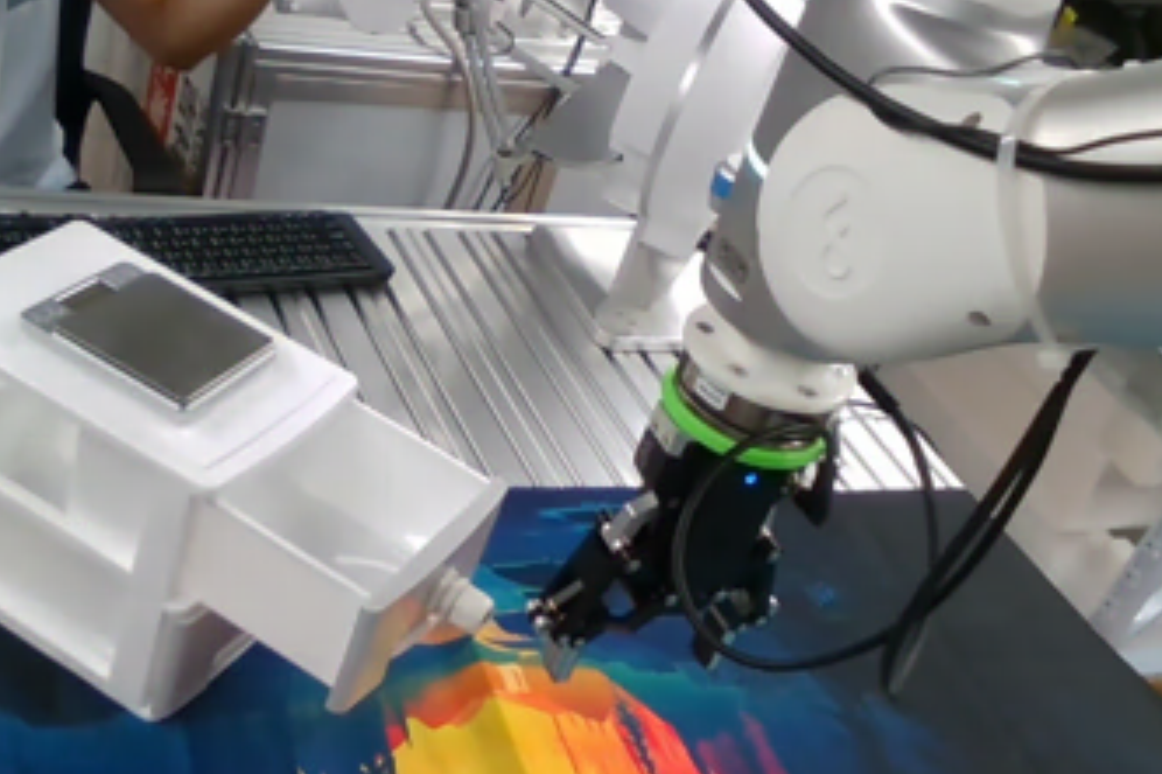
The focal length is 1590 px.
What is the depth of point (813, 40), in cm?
68.7
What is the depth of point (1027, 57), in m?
0.60
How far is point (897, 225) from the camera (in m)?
0.53
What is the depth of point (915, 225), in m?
0.53
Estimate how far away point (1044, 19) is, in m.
0.62
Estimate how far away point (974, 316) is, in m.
0.53
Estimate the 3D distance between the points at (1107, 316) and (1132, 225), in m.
0.04
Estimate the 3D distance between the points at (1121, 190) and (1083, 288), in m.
0.03
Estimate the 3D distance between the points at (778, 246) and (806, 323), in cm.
3.0
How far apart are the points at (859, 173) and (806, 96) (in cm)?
16.1
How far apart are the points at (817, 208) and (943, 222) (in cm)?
5.2
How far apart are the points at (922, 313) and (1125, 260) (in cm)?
7.6
